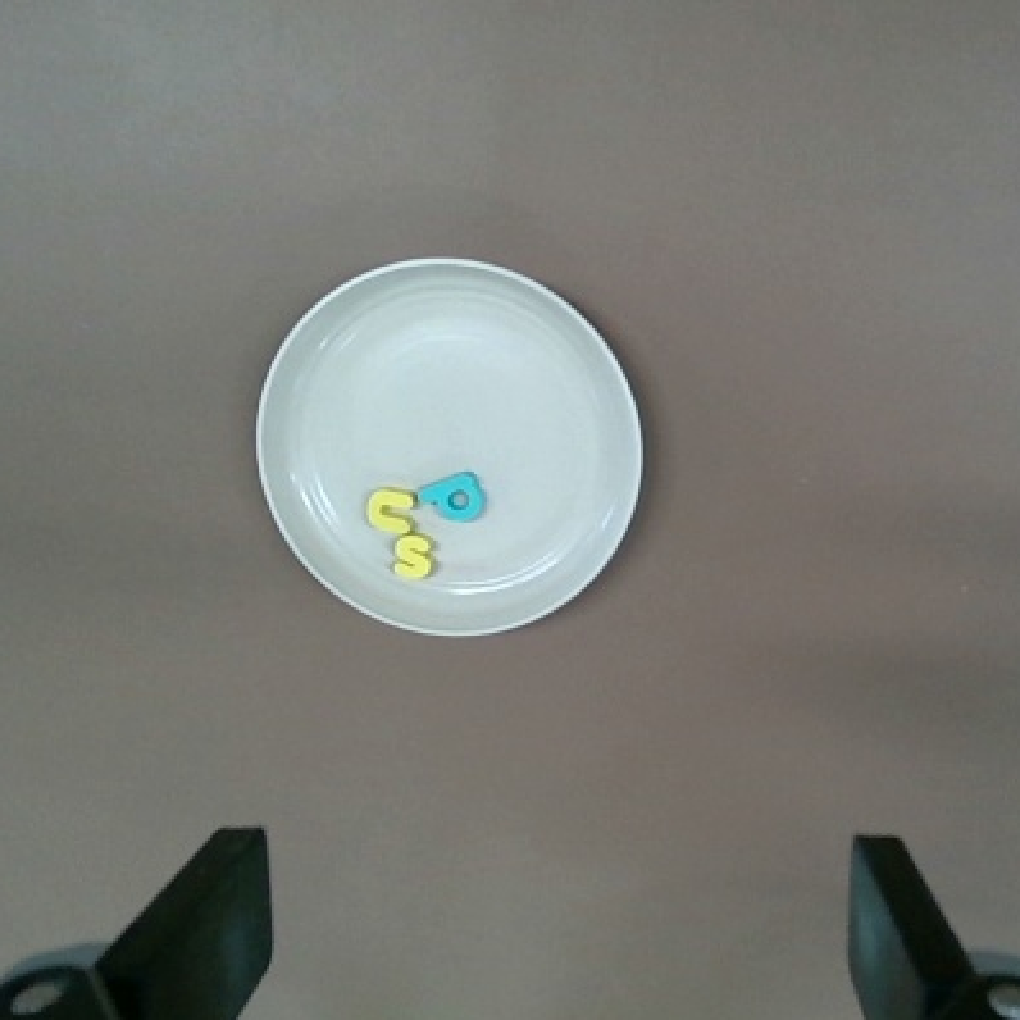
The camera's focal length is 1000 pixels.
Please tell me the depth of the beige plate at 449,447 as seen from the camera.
53.1 centimeters.
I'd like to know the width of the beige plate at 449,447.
19.9 centimeters.
